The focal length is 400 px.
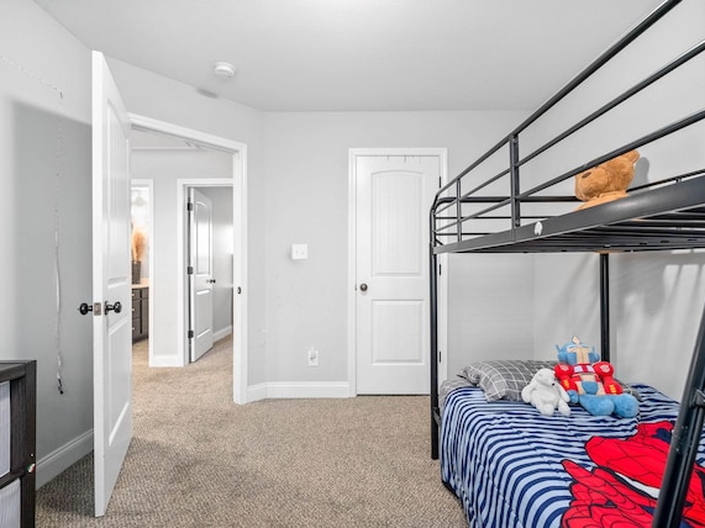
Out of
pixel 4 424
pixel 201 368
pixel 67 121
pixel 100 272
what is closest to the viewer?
pixel 4 424

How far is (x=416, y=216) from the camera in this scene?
3.30 metres

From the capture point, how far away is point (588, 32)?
2.14 metres

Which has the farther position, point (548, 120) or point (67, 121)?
point (548, 120)

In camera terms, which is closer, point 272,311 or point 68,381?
point 68,381

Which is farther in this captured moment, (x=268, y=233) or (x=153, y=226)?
(x=153, y=226)

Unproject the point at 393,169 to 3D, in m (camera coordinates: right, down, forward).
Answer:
(0.34, -0.79, 3.29)

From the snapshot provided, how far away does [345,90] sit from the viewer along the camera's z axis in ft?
9.39

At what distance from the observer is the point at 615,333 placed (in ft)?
7.34

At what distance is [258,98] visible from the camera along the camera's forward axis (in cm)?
298

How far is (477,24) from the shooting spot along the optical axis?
2063mm

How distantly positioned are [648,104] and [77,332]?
325 centimetres

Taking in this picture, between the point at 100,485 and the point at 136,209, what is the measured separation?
503 centimetres

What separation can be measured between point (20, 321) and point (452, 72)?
2793mm

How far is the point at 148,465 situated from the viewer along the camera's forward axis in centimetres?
214

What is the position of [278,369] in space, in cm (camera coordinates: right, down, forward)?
(-61, 87, 327)

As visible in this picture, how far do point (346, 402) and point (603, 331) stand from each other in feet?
6.11

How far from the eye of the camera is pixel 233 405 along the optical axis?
3.06 metres

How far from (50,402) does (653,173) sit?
3.23 metres

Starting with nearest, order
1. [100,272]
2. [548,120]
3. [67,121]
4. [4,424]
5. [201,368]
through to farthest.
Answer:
1. [4,424]
2. [100,272]
3. [67,121]
4. [548,120]
5. [201,368]

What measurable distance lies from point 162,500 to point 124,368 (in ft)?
2.45

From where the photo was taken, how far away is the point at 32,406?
1.32 metres

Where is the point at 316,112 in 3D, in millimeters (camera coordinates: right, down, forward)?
(-296, -1248, 3270)
